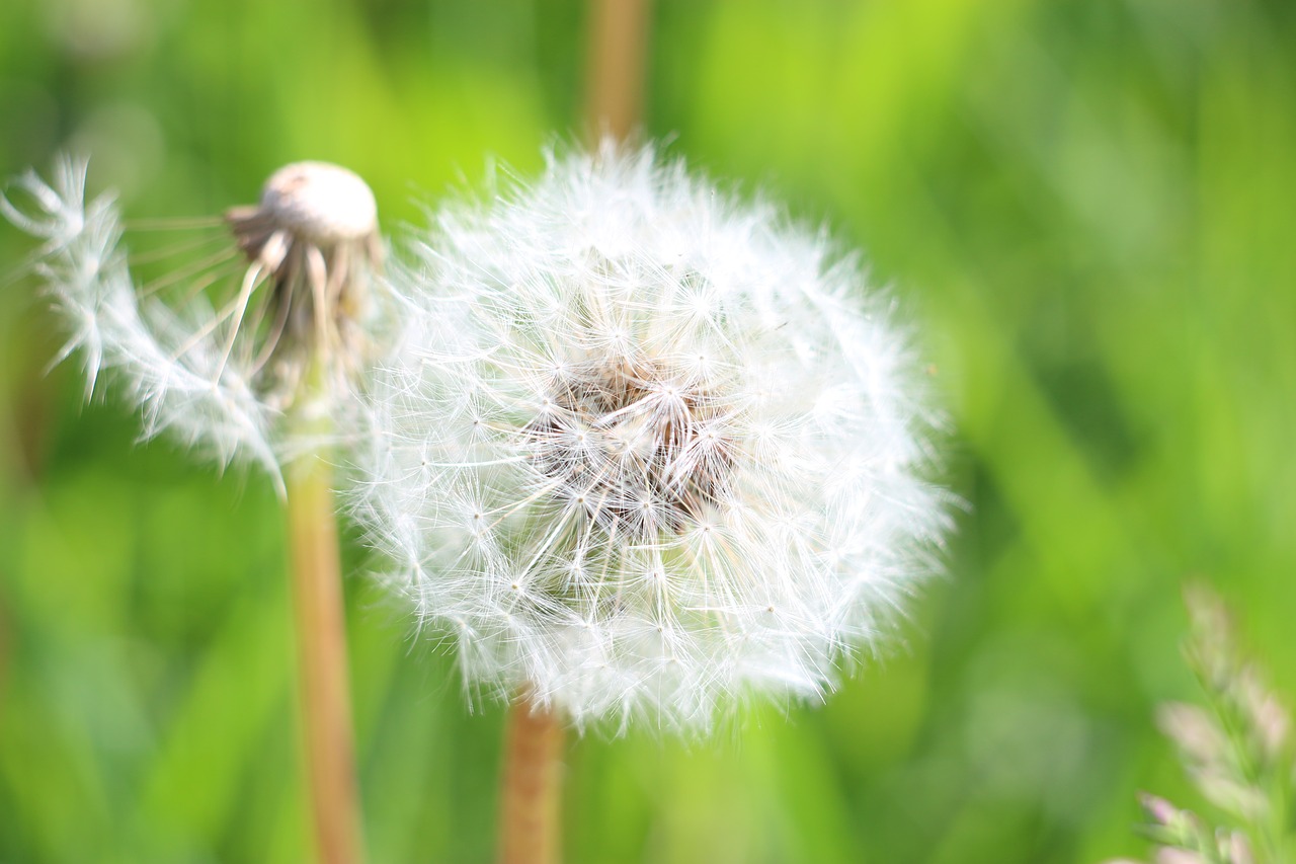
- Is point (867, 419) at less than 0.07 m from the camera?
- No.
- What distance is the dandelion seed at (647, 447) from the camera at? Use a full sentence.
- Looking through the camera, the dandelion seed at (647, 447) is about 0.125 m away.
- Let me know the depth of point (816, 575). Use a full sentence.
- The estimated depth of point (816, 575) from the camera is 0.130 m.
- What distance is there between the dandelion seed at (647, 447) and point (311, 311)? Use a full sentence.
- The 3D distance between the dandelion seed at (647, 447) and point (311, 311) comes to 0.027 m.
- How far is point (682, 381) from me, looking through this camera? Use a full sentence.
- Seen from the camera, point (682, 381) lies at a depth of 0.130 m.
